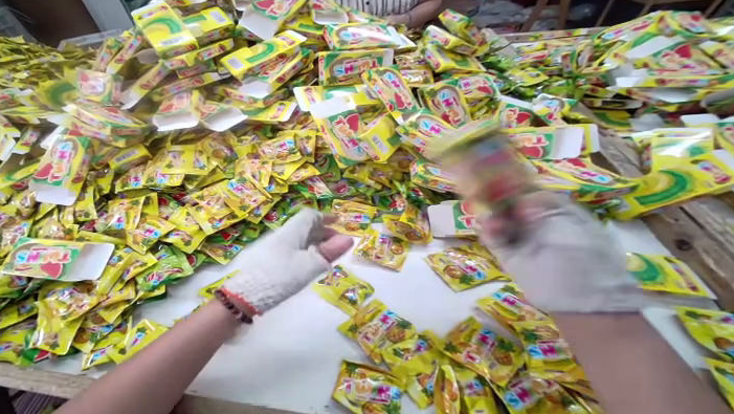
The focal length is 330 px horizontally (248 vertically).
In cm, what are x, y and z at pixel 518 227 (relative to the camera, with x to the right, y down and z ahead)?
(11.9, 2.0, 31.9)

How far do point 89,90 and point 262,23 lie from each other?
29.1cm

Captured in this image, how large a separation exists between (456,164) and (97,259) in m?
0.404

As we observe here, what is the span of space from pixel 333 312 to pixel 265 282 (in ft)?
0.402

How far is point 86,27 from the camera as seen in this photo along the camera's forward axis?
6.016 ft

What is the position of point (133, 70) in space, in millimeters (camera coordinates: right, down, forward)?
(-359, -281, 416)

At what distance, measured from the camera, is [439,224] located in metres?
0.460

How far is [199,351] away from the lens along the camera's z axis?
0.841 ft

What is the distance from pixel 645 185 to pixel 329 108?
1.340ft

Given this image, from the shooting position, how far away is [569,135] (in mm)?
512

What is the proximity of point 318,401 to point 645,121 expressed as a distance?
0.754m

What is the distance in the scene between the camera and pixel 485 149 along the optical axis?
28.0 centimetres

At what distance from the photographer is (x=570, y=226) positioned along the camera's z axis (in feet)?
0.980

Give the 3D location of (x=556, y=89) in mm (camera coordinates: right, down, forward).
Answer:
(333, -289, 678)

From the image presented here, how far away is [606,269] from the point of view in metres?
0.284

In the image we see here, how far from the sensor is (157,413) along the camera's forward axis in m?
0.233

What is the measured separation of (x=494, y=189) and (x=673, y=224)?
304mm

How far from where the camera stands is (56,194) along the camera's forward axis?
1.133 feet
